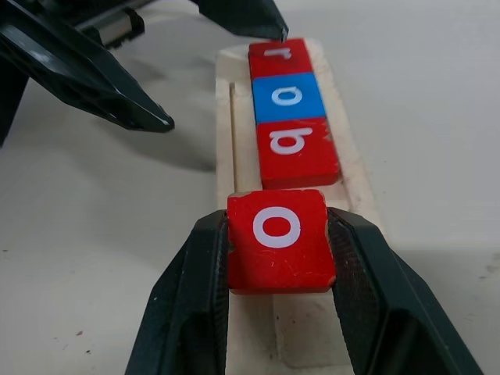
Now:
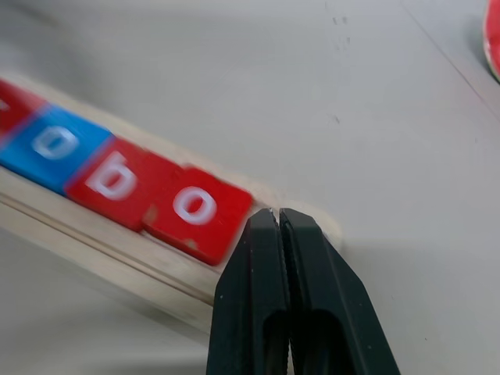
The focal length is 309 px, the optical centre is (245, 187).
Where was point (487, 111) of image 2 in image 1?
out of view
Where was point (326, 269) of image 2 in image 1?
on the gripper
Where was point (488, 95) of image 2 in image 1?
out of view
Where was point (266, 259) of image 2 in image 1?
on the gripper
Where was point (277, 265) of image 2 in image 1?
on the gripper
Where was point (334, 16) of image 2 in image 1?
out of view
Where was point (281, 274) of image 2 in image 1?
on the gripper
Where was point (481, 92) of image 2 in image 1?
out of view
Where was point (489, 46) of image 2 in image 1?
out of view
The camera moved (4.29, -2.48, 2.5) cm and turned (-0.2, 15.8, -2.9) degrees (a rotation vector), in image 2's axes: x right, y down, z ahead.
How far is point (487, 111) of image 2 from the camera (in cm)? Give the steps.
In image 1: out of view, so can't triangulate
Estimated depth ≈ 19.6 cm
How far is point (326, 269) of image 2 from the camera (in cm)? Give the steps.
In image 1: it moves with the camera, so can't triangulate
Estimated depth ≈ 6.6 cm
